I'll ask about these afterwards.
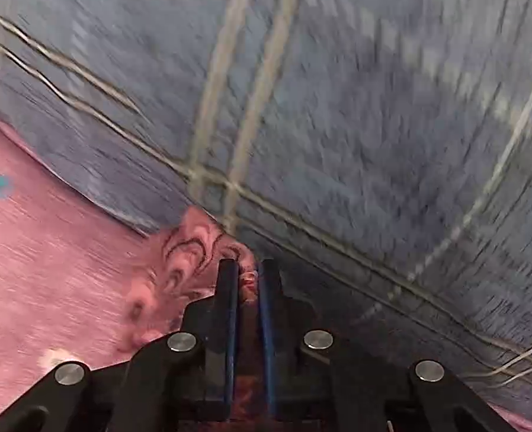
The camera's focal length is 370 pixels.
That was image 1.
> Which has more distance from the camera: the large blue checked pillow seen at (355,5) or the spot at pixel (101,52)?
the spot at pixel (101,52)
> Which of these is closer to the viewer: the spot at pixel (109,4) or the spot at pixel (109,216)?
the spot at pixel (109,4)
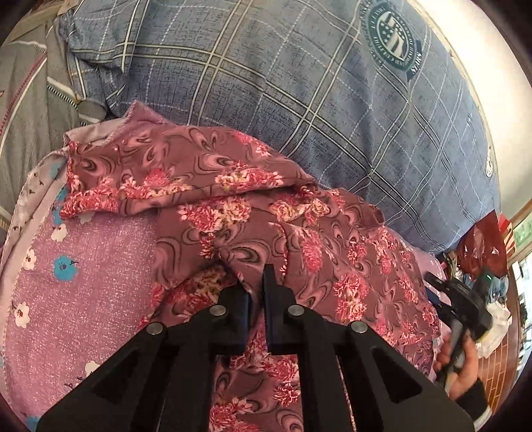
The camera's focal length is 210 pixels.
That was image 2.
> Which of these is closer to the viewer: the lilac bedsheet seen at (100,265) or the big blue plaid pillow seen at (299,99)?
the lilac bedsheet
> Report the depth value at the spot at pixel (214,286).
~13.0cm
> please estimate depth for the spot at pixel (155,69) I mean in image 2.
~18.1cm
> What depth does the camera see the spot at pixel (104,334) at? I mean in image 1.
~15.8cm
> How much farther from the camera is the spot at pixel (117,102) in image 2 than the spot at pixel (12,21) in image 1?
7.7cm
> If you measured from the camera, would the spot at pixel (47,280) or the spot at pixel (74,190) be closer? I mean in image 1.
the spot at pixel (47,280)
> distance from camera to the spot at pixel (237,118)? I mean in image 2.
~24.1cm
